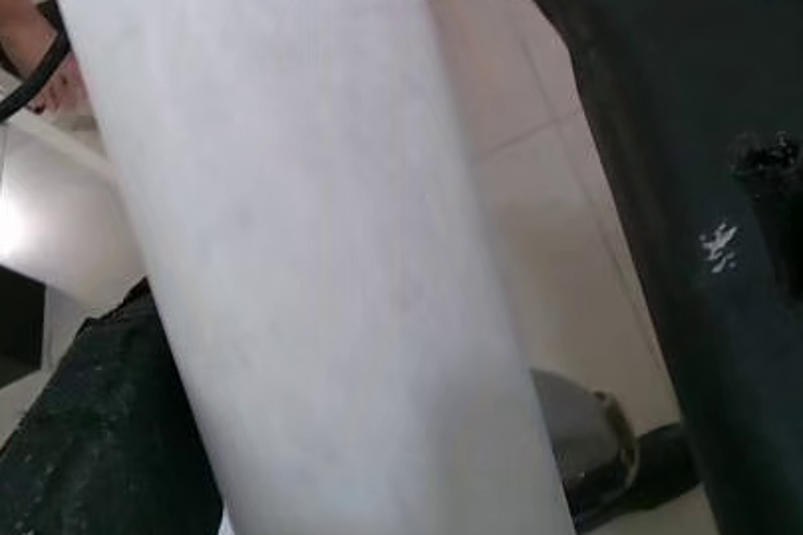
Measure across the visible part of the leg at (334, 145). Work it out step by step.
Physical span ≈ 3.0 cm
Endpoints: (125, 203), (453, 113)
Span in pixels = √((453 − 125)² + (203 − 113)²) = 340 px
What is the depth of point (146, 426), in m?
0.072
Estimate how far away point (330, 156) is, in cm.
6.3
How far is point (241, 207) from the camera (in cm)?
6.3
